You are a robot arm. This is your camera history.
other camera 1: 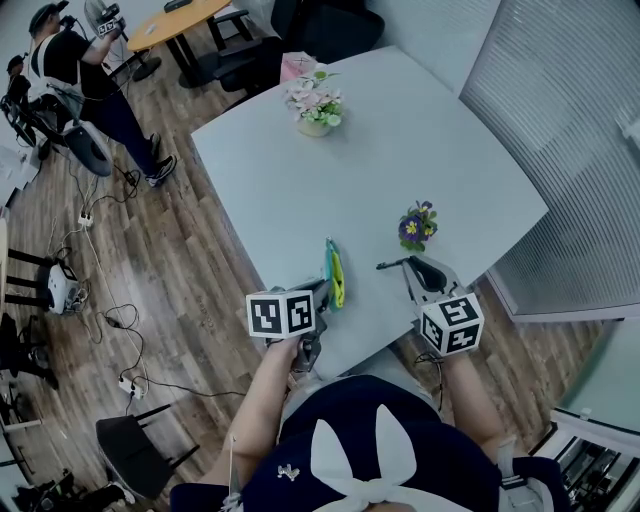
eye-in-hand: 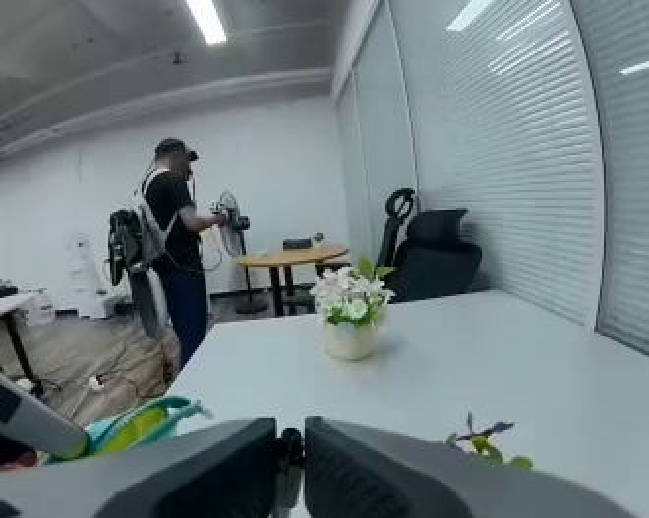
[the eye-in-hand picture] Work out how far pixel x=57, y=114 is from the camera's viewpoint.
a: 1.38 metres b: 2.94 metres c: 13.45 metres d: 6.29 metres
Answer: b
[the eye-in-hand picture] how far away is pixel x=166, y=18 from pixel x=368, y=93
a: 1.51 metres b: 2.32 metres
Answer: b
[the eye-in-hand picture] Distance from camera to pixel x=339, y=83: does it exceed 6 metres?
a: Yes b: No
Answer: b
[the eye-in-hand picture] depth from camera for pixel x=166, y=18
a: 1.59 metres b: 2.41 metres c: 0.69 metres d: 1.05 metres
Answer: b
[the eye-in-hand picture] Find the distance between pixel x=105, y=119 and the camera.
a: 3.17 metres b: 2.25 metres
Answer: a
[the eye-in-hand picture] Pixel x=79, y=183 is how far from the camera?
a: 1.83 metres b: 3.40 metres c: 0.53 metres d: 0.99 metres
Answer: b
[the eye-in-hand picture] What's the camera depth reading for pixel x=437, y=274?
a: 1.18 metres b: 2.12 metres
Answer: a
